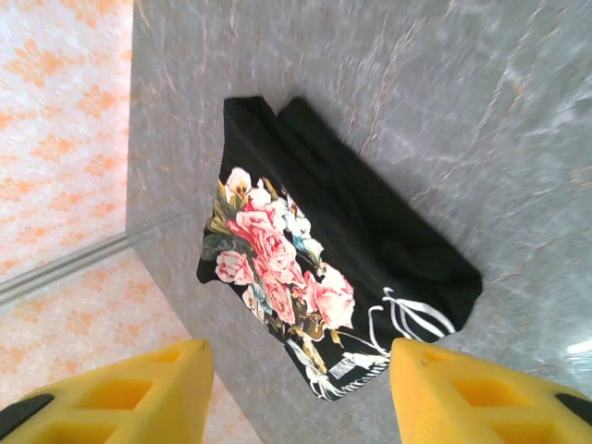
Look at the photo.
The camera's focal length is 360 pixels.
Assess if point column 469, row 375 is at a larger distance from the camera than point column 210, row 376.
[a] Yes
[b] No
-> b
Quick one: point column 506, row 147 or point column 160, row 203, which is farther out from the camera?
[a] point column 506, row 147
[b] point column 160, row 203
-> b
Identify whichever of point column 323, row 255 and point column 166, row 219 lies farther from the camera.
[a] point column 323, row 255
[b] point column 166, row 219
-> b
i need the depth for point column 358, row 178
[a] 15.6 in
[b] 24.5 in
[c] 6.3 in
[d] 9.9 in
-> d
